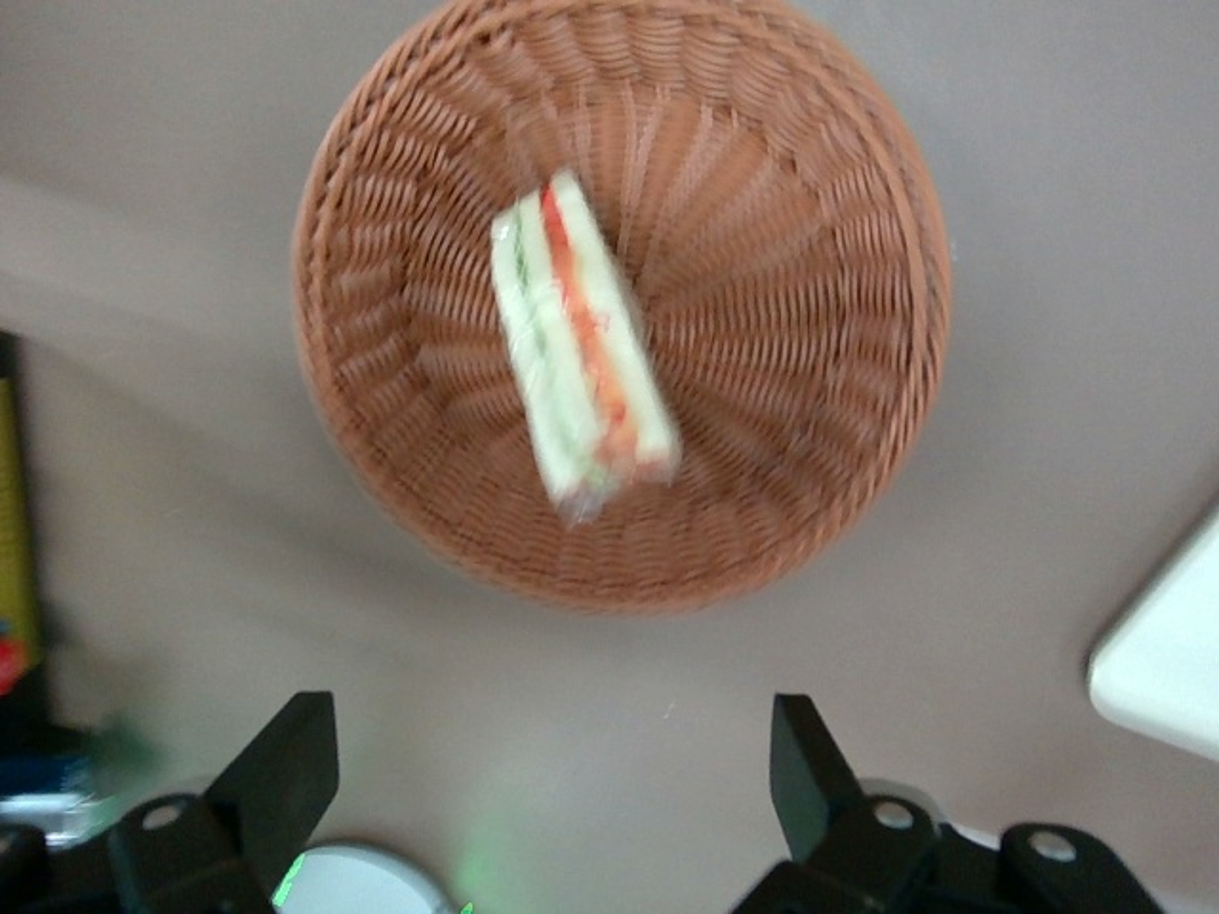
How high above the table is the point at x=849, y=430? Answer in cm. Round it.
approximately 3 cm
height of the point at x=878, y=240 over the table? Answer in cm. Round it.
approximately 4 cm
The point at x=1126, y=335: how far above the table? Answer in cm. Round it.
approximately 0 cm
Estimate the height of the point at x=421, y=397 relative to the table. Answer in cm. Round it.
approximately 2 cm
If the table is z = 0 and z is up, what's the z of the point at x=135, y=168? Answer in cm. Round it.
approximately 0 cm
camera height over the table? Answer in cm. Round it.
approximately 37 cm
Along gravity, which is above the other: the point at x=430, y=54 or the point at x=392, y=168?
the point at x=430, y=54
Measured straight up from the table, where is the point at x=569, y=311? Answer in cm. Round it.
approximately 8 cm
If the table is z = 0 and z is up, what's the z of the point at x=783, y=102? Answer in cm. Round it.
approximately 4 cm
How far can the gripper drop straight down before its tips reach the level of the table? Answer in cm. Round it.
approximately 25 cm
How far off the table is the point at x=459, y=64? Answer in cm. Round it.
approximately 4 cm
